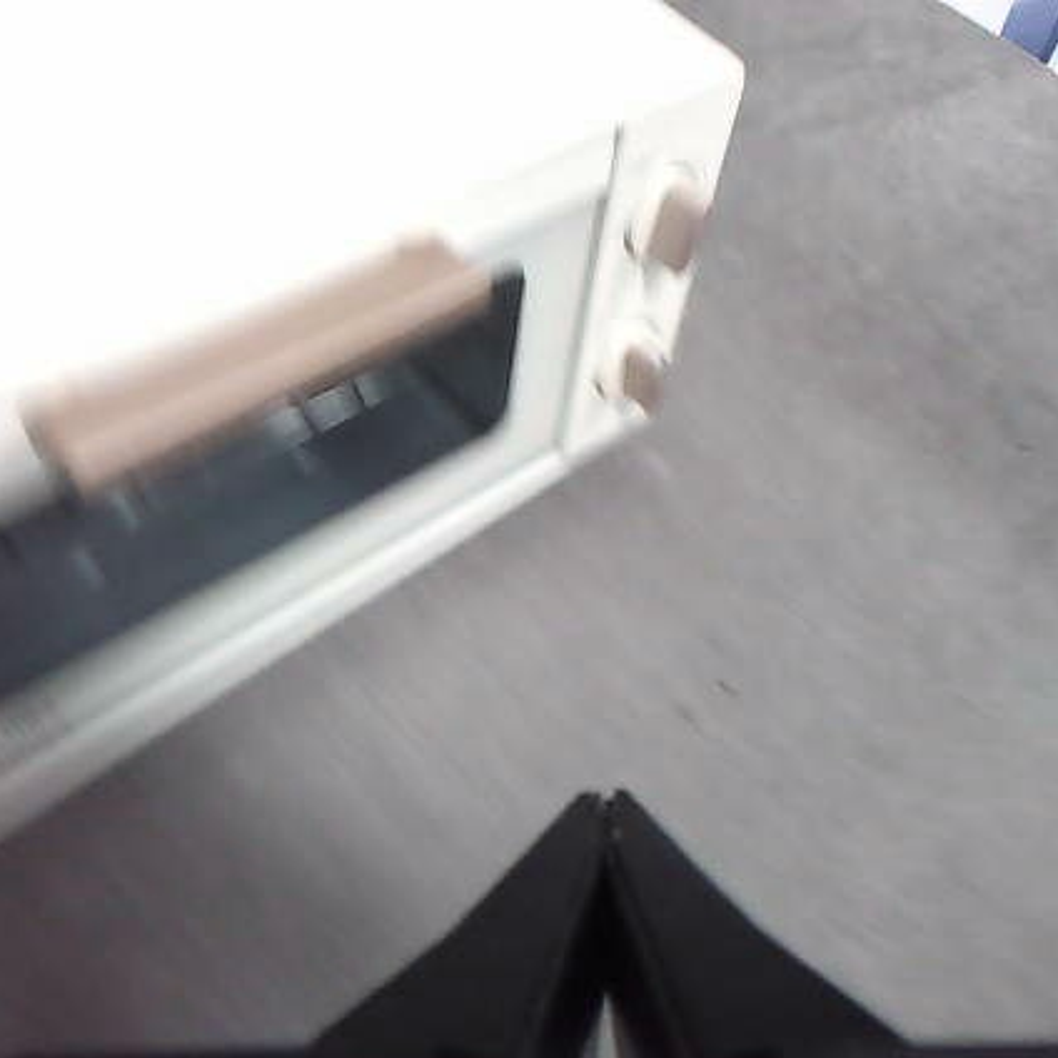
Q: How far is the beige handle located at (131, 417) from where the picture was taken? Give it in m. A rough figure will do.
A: about 0.29 metres
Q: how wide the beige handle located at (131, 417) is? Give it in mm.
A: about 24 millimetres
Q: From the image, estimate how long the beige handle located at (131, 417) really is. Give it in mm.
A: about 136 millimetres
